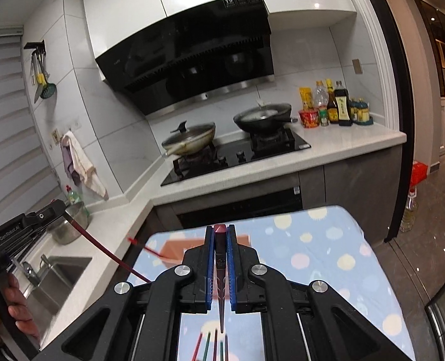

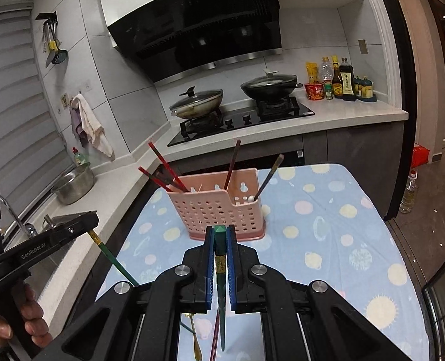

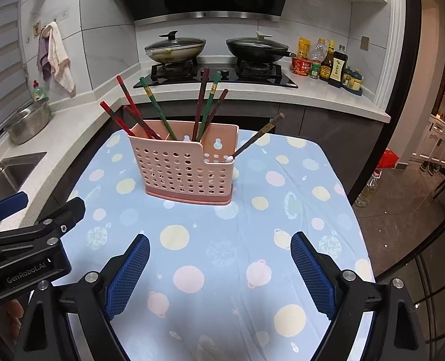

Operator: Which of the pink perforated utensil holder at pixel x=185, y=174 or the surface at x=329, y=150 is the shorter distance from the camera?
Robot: The pink perforated utensil holder at pixel x=185, y=174
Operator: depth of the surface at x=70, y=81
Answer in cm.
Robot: 59.9 centimeters
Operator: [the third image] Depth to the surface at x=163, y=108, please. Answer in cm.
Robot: 75.8 centimeters
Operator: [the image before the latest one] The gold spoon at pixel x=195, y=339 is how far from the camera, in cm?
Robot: 24.6 centimeters
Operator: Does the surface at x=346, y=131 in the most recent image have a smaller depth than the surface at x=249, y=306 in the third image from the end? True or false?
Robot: False
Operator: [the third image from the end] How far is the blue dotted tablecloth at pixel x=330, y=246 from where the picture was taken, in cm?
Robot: 41.5 centimeters
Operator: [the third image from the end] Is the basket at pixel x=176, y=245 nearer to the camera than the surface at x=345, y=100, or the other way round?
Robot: The basket at pixel x=176, y=245
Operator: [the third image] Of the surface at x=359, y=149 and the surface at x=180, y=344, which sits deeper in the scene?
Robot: The surface at x=359, y=149
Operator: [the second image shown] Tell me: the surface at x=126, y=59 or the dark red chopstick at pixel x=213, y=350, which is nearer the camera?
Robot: The dark red chopstick at pixel x=213, y=350
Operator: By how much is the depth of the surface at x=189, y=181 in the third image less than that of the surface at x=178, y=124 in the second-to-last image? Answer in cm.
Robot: 104.8 centimeters
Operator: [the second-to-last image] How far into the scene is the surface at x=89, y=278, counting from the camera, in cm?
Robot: 39.3 centimeters
